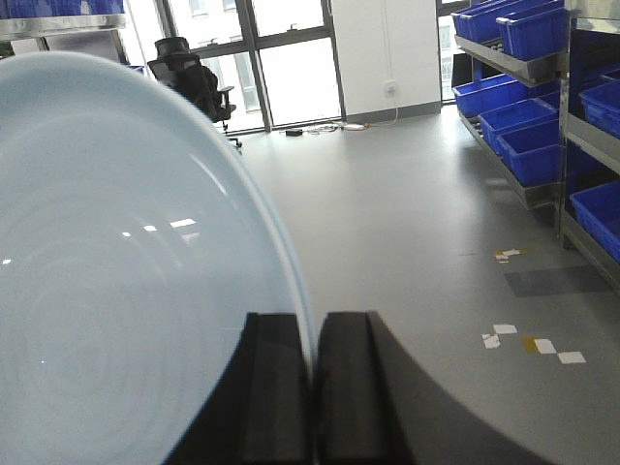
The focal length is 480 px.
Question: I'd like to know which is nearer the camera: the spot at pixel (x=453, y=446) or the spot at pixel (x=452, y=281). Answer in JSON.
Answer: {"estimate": "spot at pixel (x=453, y=446)"}

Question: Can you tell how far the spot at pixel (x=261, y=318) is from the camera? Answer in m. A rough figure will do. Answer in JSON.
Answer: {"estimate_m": 0.11}

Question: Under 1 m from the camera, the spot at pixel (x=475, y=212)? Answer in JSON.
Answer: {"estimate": false}

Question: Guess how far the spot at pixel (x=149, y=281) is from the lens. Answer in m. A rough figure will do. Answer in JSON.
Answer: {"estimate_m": 0.16}

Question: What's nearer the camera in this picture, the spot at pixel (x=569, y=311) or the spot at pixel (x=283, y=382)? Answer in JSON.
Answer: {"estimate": "spot at pixel (x=283, y=382)"}

